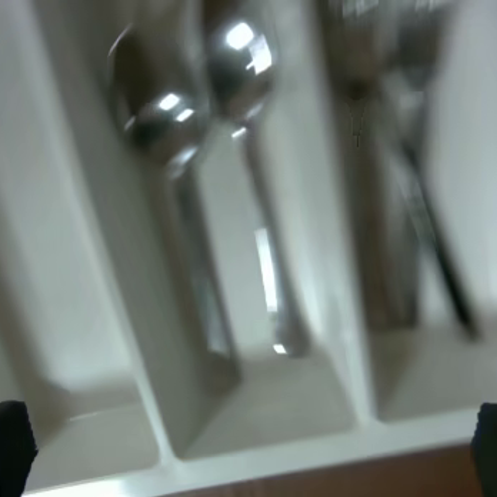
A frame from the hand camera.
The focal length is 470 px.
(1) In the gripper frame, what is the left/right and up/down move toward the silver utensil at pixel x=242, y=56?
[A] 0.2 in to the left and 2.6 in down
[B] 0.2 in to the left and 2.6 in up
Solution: B
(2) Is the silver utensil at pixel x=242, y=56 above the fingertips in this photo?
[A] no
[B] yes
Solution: B
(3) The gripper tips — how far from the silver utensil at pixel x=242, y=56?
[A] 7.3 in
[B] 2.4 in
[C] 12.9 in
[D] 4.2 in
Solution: A
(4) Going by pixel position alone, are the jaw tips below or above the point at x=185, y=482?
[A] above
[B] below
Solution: A
